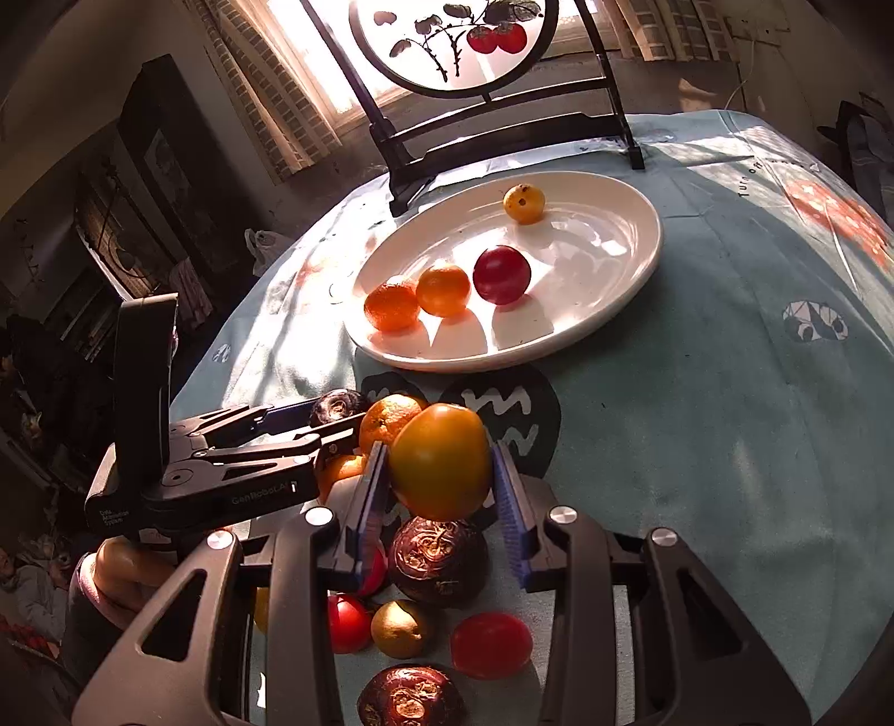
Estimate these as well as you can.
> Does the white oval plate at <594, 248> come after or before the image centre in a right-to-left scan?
Before
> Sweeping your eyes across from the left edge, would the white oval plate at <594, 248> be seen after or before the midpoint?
After
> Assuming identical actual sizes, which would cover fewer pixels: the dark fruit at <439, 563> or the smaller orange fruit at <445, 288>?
The smaller orange fruit
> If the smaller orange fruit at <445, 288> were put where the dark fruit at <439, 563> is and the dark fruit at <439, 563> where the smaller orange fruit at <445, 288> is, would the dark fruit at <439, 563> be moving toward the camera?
No
